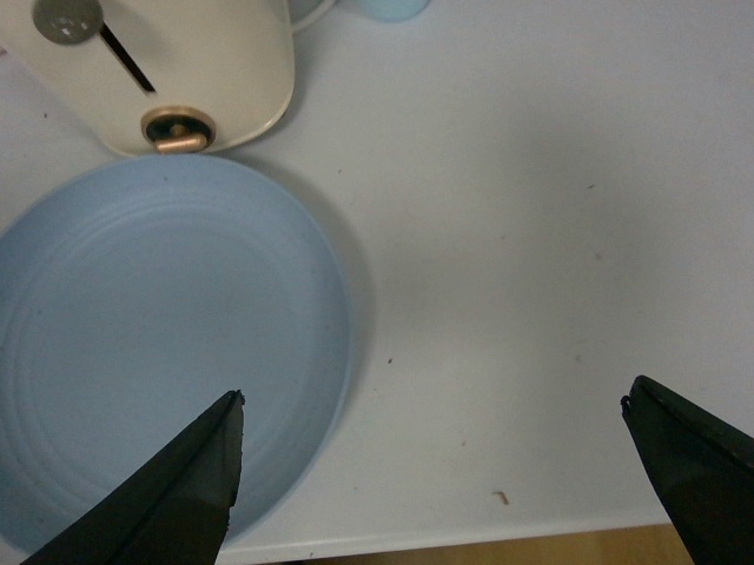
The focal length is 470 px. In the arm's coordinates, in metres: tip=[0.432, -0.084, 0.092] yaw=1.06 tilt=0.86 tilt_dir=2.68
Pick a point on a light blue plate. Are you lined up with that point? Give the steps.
Light blue plate: pixel (169, 283)
Going straight down, the gripper lands at: (404, 429)
Offset right in the image ≈ -0.143 m
Offset up in the image ≈ 0.084 m
Image right, in the arm's axes = (cos(yaw), sin(yaw)) = (cos(1.06), sin(1.06)) = (0.489, 0.872)
Image up, in the arm's axes = (-sin(yaw), cos(yaw)) = (-0.872, 0.489)
Move = offset right * image right + offset up * image up = -0.143 * (0.489, 0.872) + 0.084 * (-0.872, 0.489) = (-0.143, -0.084) m
New position = tip + move = (0.432, -0.084) + (-0.143, -0.084) = (0.289, -0.168) m
Length of the move = sqrt((-0.143)^2 + (-0.084)^2) = 0.166 m
Lined up (within 0.02 m)? 0.166 >= 0.02, so no
